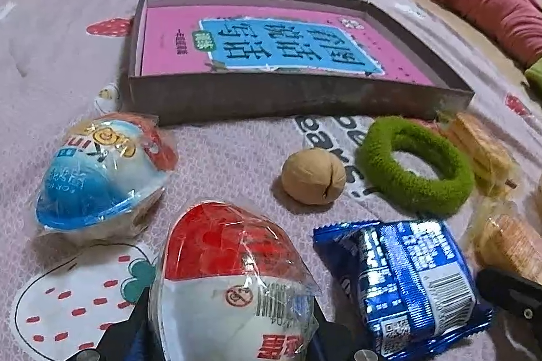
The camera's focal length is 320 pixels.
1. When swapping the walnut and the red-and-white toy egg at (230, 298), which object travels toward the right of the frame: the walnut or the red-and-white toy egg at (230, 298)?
the red-and-white toy egg
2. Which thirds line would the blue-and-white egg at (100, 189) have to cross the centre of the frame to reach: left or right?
right
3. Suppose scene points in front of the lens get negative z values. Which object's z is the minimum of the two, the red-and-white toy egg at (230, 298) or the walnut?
the walnut
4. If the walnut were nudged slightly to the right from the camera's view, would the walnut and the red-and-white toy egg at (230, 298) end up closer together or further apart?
further apart
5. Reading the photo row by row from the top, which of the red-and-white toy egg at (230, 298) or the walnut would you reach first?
the walnut
